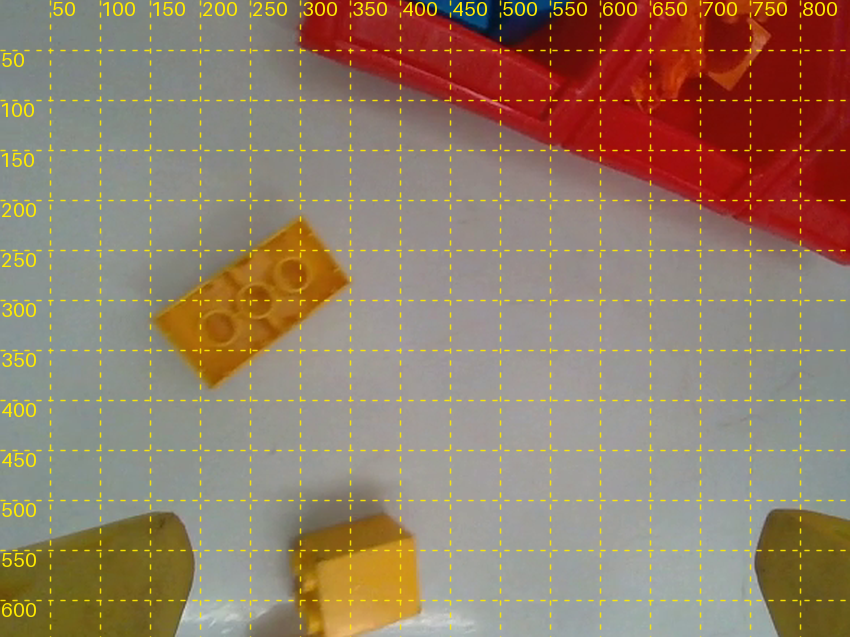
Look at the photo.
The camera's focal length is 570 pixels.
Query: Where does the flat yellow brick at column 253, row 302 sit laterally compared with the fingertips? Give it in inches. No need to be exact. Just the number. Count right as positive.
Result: -3
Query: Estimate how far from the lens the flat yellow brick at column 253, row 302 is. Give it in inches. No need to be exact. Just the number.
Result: 8
